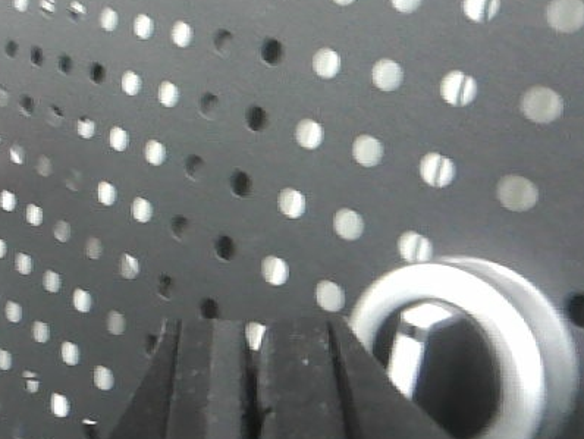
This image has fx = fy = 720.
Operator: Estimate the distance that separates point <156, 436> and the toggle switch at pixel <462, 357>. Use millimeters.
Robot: around 71 millimeters
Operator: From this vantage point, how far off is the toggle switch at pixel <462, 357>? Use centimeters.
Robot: around 13.6 centimeters
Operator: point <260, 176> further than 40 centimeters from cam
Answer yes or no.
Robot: no
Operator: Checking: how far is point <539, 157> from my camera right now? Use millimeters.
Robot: around 144 millimeters
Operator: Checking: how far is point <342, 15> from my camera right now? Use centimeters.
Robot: around 16.8 centimeters
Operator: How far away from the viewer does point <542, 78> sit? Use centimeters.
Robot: around 14.3 centimeters
